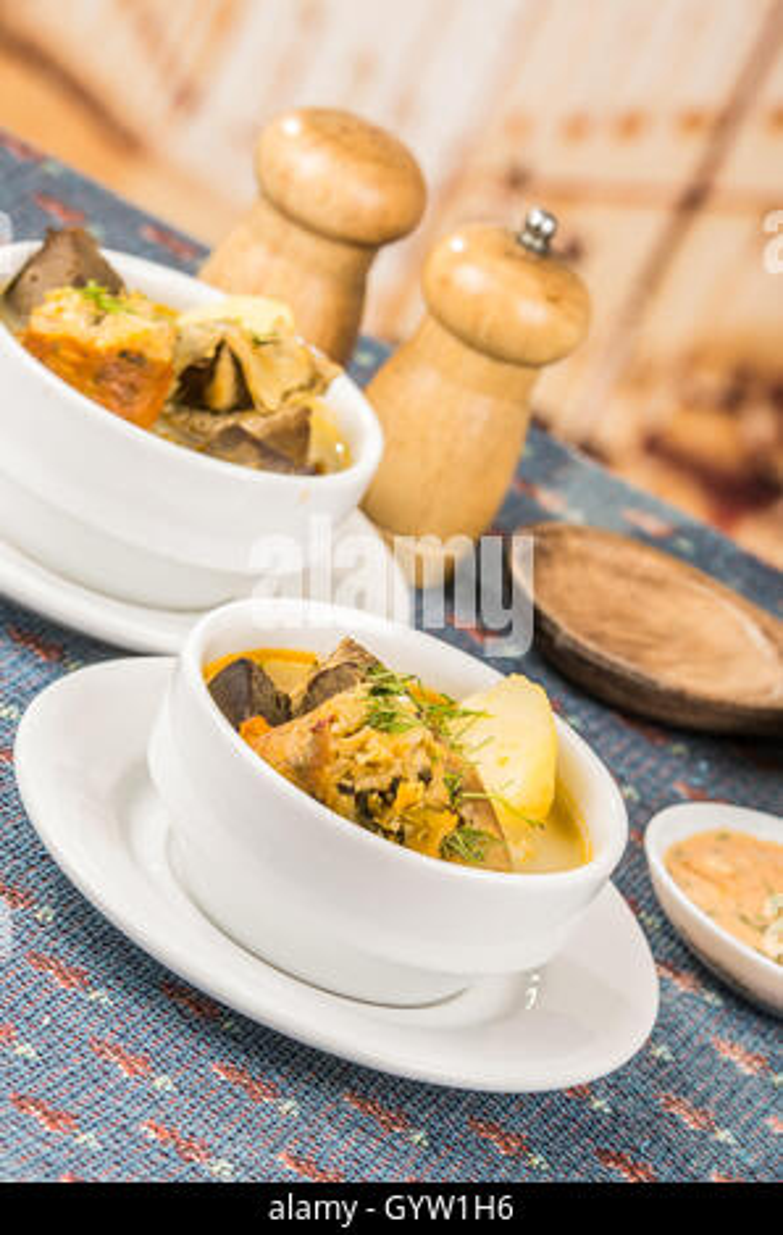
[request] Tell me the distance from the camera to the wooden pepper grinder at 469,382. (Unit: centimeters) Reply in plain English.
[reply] From the viewpoint of this photo, the wooden pepper grinder at 469,382 is 84.4 cm away.
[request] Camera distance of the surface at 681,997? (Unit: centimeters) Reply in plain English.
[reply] Looking through the camera, the surface at 681,997 is about 67.7 cm away.
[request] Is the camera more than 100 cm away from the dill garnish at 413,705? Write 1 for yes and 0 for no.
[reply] 0
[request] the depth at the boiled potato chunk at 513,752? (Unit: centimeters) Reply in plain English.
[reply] Seen from the camera, the boiled potato chunk at 513,752 lies at a depth of 60.2 cm.
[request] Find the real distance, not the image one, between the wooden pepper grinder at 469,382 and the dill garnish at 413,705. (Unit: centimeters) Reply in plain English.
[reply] The straight-line distance between the wooden pepper grinder at 469,382 and the dill garnish at 413,705 is 29.2 cm.
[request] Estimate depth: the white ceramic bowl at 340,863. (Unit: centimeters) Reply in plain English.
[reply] The estimated depth of the white ceramic bowl at 340,863 from the camera is 53.7 cm.
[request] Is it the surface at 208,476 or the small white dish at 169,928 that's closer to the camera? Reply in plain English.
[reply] Between the surface at 208,476 and the small white dish at 169,928, the one closer to the camera is the small white dish at 169,928.
